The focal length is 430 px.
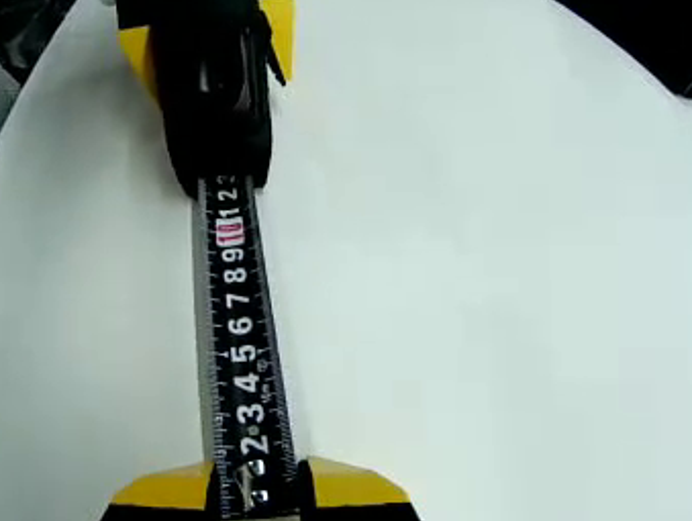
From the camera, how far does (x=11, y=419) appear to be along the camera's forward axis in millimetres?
114

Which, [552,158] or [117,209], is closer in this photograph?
[117,209]

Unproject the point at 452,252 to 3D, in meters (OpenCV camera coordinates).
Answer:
(0.045, -0.003, 0.179)

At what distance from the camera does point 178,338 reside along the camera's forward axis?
0.143m

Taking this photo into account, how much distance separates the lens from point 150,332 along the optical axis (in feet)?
0.469

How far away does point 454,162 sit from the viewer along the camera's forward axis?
8.36 inches

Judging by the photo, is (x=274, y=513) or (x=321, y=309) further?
(x=321, y=309)

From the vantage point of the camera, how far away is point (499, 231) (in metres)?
0.189

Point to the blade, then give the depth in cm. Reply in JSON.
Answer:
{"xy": [235, 340], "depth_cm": 13.5}

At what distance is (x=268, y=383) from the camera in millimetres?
129

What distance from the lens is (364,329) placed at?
0.154 metres

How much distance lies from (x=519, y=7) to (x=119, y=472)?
0.505 meters

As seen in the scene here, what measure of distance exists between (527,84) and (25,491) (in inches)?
14.06

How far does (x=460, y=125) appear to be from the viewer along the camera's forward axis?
23.2cm

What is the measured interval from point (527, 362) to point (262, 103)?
14.3cm

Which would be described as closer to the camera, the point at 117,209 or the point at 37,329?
the point at 37,329

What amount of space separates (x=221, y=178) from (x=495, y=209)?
0.410 feet

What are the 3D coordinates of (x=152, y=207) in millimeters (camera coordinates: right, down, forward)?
(-84, -24, 176)
